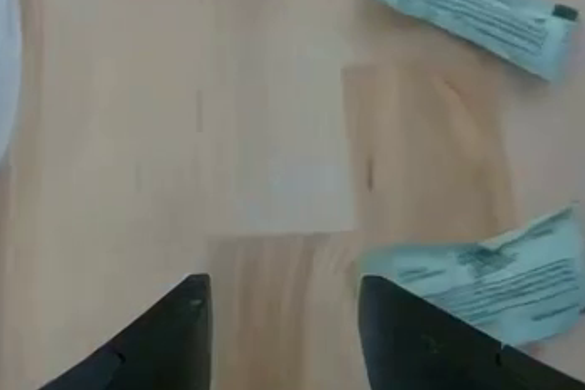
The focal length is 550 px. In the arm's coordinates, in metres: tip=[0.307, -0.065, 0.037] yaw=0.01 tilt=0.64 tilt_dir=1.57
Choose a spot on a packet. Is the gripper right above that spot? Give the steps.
Packet: pixel (500, 275)
Spot straight below the gripper: (276, 315)
Gap right in the image: about 0.059 m
Gap up in the image: about 0.009 m
Image right, in the arm's axes = (cos(yaw), sin(yaw)) = (cos(0.01), sin(0.01)) = (1.000, 0.010)
Image up, in the arm's axes = (-sin(yaw), cos(yaw)) = (-0.010, 1.000)
Move = gap right * image right + gap up * image up = 0.059 * (1.000, 0.010) + 0.009 * (-0.010, 1.000) = (0.059, 0.010) m
Goal = tip + move = (0.307, -0.065) + (0.059, 0.010) = (0.366, -0.055) m
Length of the move = sqrt(0.059^2 + 0.010^2) = 0.060 m
Lined up (within 0.02 m)? 0.060 >= 0.02, so no
